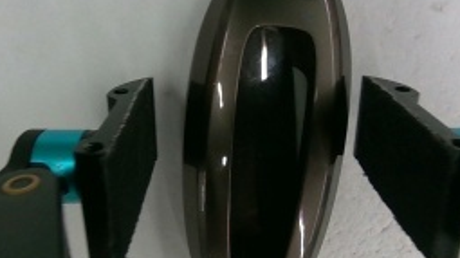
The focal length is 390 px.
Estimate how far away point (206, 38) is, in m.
0.097
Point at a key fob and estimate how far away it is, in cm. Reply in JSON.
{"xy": [264, 138], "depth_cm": 9.8}
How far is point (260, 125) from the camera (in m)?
0.097
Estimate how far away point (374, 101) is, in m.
0.088
